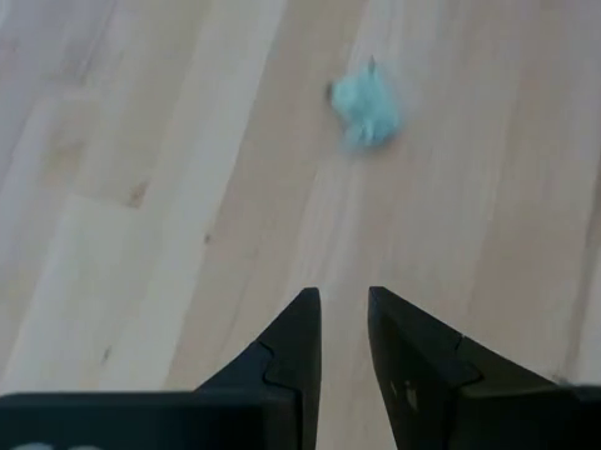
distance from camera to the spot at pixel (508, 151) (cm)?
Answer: 21.4 cm
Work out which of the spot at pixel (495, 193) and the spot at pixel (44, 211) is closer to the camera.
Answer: the spot at pixel (495, 193)
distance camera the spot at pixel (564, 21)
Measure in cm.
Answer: 22.4 cm
